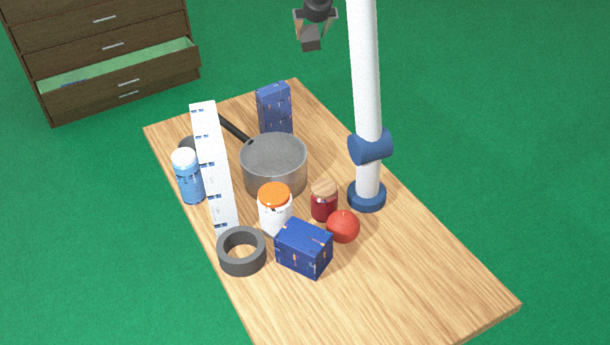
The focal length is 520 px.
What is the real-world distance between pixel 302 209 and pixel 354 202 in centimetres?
13.0

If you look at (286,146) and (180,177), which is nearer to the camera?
(180,177)

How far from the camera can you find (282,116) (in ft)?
4.600

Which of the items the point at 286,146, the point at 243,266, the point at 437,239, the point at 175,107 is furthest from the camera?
the point at 175,107

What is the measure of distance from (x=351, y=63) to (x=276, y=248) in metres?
0.423

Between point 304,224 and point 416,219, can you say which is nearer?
point 304,224

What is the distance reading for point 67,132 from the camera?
8.660ft

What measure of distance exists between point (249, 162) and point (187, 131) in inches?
10.51

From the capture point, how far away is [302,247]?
3.545 ft

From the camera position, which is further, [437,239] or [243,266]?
[437,239]

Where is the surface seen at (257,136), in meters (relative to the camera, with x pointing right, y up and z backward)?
(-0.123, 0.092, -1.340)

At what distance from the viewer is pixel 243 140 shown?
52.50 inches

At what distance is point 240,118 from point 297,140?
11.71 inches

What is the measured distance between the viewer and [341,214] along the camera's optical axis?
1.163 meters

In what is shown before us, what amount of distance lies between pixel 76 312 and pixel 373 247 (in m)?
1.240

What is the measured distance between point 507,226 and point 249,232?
4.329 feet

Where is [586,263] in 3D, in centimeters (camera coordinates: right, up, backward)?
(105.5, -34.0, -194.5)

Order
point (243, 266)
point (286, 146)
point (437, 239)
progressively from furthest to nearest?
point (286, 146) > point (437, 239) > point (243, 266)

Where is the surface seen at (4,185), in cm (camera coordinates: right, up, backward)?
(-137.2, -5.8, -236.9)

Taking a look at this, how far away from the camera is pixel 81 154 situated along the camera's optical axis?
2511 millimetres

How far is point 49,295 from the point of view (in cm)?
192.3

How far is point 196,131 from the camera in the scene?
1.074 metres

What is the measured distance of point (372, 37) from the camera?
1.021m
